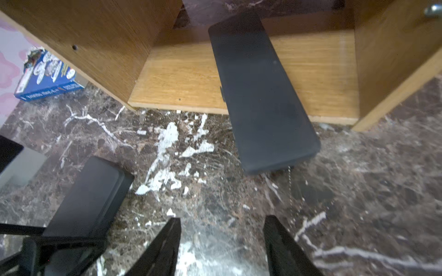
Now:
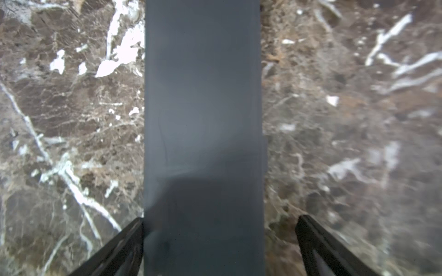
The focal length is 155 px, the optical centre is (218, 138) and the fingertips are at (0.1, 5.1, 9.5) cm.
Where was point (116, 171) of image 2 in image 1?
[126, 262]
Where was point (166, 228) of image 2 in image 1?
out of view
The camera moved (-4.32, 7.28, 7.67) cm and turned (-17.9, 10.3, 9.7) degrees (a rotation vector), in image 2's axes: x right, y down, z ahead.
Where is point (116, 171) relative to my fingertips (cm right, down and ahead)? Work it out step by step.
In image 1: (126, 262)
Lens distortion: small, but non-square pixels can throw off triangulation
Depth ~ 12.0 cm
Right of the camera ~ -7.9 cm
Down from the camera ~ 2.3 cm
From the fingertips = (right, down, depth) - fingertips = (-7.9, 2.3, 12.0) - (0.1, 5.1, 9.5) = (-8.0, -2.8, 2.5) cm
Is that point where the fingertips would close? no
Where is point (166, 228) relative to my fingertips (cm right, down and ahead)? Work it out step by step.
In image 1: out of view, so can't triangulate
Depth ~ 10.0 cm
Right of the camera ~ -3.4 cm
Down from the camera ~ 5.4 cm
From the fingertips = (right, down, depth) - fingertips = (-3.4, 5.4, 10.0) - (0.1, 5.1, 9.5) = (-3.5, 0.3, 0.5) cm
Is that point where the fingertips would close? maybe
